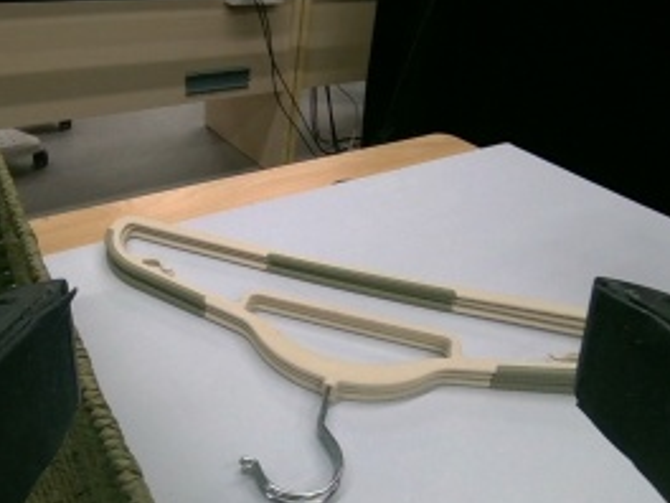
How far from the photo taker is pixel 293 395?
13.42 inches

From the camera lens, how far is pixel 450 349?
389 mm

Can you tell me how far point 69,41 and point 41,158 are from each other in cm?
63.3

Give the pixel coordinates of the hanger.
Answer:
(341, 328)

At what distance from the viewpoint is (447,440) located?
33.1 centimetres

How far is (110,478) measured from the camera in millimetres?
159

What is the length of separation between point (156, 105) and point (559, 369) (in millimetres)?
1407

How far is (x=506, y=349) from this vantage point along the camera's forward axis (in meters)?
0.410

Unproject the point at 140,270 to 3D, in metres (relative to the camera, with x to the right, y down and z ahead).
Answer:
(-0.146, 0.014, 0.399)

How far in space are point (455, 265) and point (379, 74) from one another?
1.260m

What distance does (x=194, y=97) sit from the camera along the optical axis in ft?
5.207

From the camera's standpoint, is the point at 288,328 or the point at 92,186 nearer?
the point at 288,328

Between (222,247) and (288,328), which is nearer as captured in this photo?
(288,328)

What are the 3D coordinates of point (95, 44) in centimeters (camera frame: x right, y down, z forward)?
(-60.4, -52.2, 133.9)

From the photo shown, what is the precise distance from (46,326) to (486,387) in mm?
337

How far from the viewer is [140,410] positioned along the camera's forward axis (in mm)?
311

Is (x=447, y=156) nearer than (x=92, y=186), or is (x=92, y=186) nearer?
(x=447, y=156)

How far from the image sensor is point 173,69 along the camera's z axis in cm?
150.4
